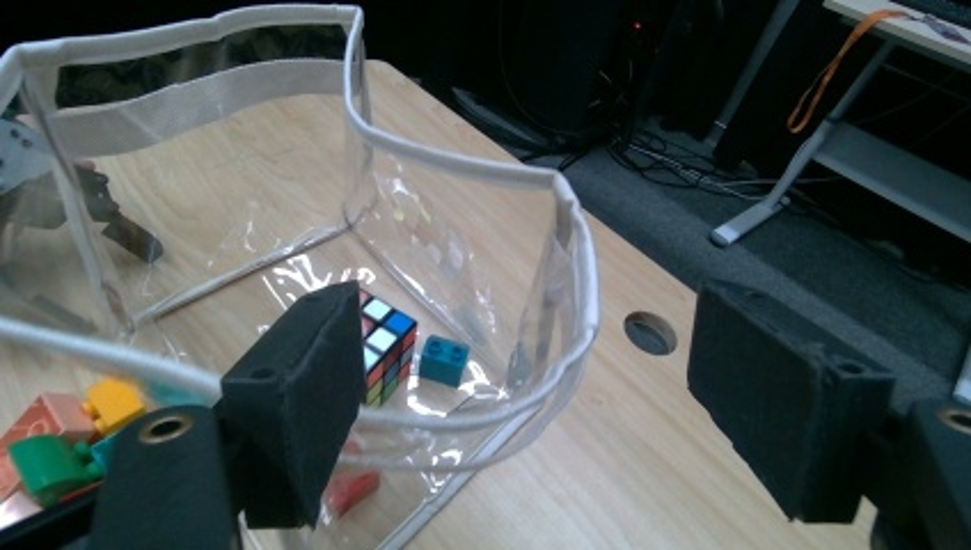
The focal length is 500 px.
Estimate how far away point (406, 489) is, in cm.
31.2
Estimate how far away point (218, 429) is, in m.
0.063
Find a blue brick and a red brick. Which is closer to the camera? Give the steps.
Blue brick: pixel (443, 358), depth ≈ 35.1 cm
Red brick: pixel (353, 489), depth ≈ 29.5 cm
Depths: 29.5 < 35.1
Closer to the camera: red brick
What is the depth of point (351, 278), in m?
0.422
